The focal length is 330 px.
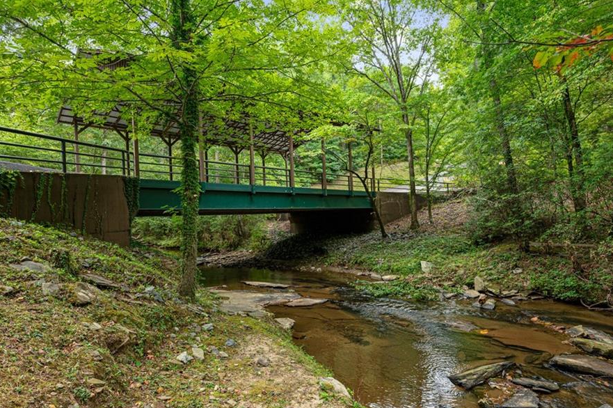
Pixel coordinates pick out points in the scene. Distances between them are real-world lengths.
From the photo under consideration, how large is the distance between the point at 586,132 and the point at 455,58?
237 inches

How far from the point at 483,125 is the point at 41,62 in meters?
11.9

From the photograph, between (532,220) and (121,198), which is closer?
(121,198)

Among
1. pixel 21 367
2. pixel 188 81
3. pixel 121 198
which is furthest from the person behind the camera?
pixel 121 198

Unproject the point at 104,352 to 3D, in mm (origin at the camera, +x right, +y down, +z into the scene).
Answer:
(-2025, 1484, 3123)

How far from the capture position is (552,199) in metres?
9.87

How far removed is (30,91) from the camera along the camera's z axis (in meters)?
4.93

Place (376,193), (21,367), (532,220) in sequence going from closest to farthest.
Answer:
1. (21,367)
2. (532,220)
3. (376,193)

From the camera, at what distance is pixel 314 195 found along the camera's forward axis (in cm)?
1687

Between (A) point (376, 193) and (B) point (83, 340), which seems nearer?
(B) point (83, 340)

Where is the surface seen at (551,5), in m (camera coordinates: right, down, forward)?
(6.44, -5.22, 9.29)

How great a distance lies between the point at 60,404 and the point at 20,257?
289cm

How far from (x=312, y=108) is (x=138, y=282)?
4.45 meters

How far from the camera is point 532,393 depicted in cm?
452

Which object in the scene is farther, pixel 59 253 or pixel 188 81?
pixel 188 81

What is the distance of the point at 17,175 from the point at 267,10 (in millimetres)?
5700

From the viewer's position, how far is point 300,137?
1350 centimetres

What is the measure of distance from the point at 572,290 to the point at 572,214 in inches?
79.5

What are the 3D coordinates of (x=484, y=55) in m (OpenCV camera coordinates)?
(5.41, -4.53, 10.57)

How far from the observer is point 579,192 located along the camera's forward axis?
351 inches

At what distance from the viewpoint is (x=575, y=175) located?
29.6 feet

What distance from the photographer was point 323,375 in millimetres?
4204

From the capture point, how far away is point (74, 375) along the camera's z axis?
2.63 m
